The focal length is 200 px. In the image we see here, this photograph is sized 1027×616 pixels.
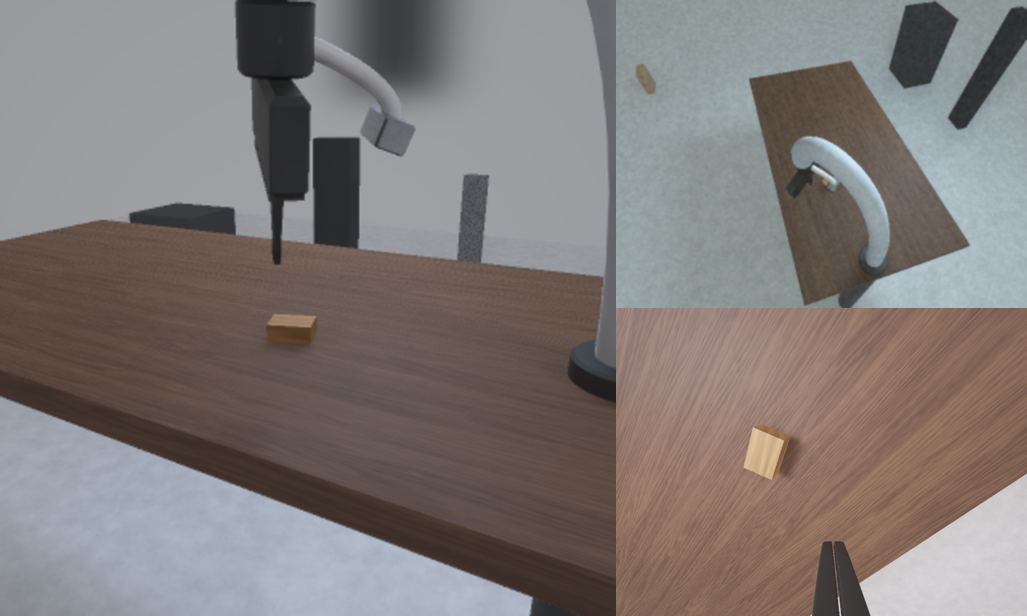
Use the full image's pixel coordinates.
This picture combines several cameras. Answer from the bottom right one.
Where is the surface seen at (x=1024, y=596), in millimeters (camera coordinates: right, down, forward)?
(1210, 801, 1181)

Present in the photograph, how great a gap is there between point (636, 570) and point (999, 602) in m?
1.808

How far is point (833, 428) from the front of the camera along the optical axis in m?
0.189

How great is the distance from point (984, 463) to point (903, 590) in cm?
150.0

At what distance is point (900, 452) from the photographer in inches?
7.30

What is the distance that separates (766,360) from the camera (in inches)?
7.05

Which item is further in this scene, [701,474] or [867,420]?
[701,474]

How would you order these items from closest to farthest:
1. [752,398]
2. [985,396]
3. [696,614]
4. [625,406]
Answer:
[985,396], [752,398], [625,406], [696,614]

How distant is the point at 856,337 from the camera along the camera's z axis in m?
0.161

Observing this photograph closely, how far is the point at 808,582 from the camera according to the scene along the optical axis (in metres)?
0.265

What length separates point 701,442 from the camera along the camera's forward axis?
8.71 inches

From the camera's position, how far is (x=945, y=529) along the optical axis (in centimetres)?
112.8

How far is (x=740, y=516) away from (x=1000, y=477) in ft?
0.901

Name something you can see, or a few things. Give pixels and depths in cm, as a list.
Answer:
- block (765, 451): 19.0 cm

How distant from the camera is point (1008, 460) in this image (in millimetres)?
171

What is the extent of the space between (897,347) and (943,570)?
4.858 feet

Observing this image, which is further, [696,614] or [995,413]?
[696,614]

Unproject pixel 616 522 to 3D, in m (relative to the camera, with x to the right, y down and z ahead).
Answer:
(-0.306, 0.090, 0.296)
